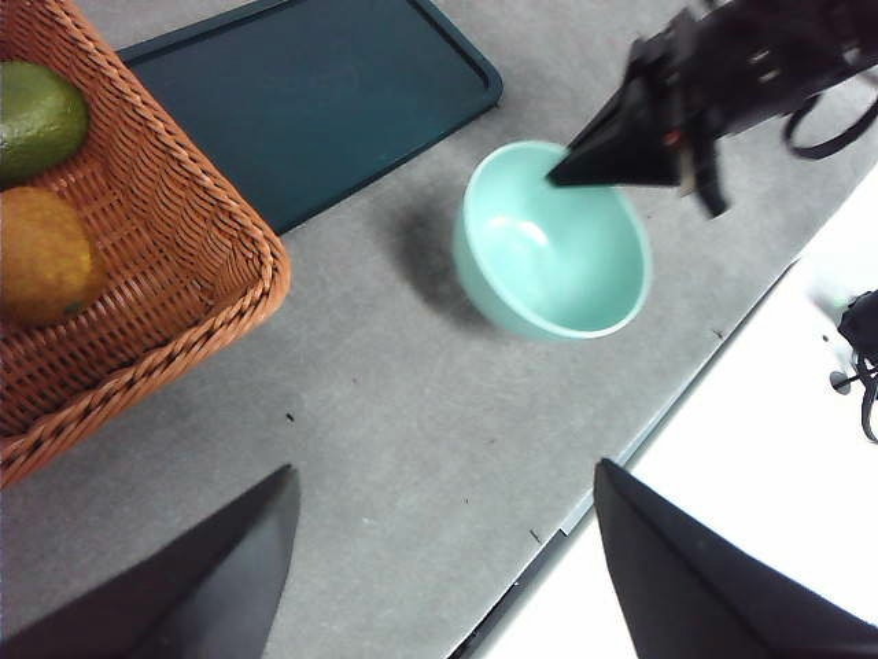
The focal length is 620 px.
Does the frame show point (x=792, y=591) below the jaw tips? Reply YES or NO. YES.
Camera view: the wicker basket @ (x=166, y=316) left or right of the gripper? Should be left.
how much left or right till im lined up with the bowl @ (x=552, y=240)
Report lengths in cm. It comes to 7.0 cm right.
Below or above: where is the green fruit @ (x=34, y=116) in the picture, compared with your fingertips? In the picture, the green fruit @ (x=34, y=116) is above the fingertips.
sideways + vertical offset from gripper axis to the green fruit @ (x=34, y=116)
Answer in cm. The gripper should go 21.3 cm left and 6.2 cm up.
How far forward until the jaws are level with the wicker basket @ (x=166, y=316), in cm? 22.5 cm from the fingertips.
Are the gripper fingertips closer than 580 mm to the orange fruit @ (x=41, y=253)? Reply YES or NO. YES
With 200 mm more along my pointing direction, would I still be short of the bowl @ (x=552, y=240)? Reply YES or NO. YES
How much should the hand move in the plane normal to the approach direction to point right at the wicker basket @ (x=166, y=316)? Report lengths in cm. Move 15.9 cm left and 4.4 cm down.
